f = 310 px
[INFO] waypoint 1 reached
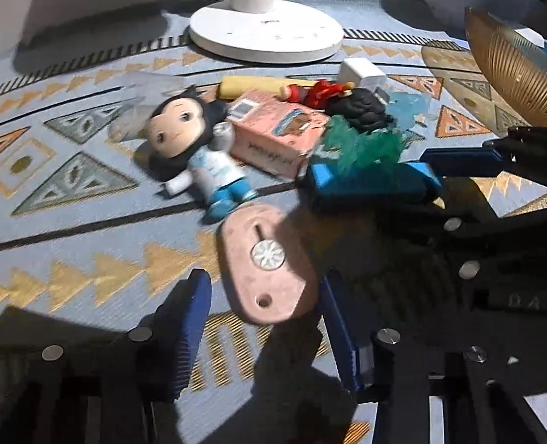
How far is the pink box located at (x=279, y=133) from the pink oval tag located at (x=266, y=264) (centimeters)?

7.2

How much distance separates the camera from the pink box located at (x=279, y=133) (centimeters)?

15.8

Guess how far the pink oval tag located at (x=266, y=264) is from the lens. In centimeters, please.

12.8

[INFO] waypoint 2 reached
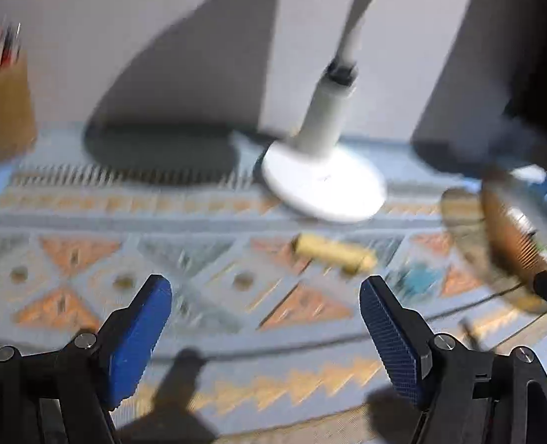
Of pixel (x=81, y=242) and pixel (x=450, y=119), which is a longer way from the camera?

pixel (x=450, y=119)

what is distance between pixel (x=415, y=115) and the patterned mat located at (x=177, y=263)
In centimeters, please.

43.5

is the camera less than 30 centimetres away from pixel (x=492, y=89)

No.

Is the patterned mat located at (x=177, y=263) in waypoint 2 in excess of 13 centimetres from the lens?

Yes.

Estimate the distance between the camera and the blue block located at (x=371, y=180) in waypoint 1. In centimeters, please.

15.7

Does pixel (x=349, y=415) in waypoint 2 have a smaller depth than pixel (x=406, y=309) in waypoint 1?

No.

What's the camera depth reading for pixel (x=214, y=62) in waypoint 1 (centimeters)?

23.2

